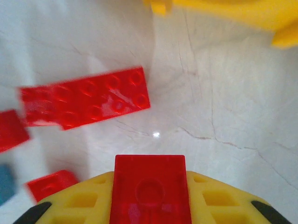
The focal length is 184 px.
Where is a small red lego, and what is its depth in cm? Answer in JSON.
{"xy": [149, 178], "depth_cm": 7.3}
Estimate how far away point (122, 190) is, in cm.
7.0
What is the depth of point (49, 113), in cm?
13.7
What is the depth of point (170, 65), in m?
0.145
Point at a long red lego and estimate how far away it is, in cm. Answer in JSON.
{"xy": [85, 98], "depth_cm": 11.9}
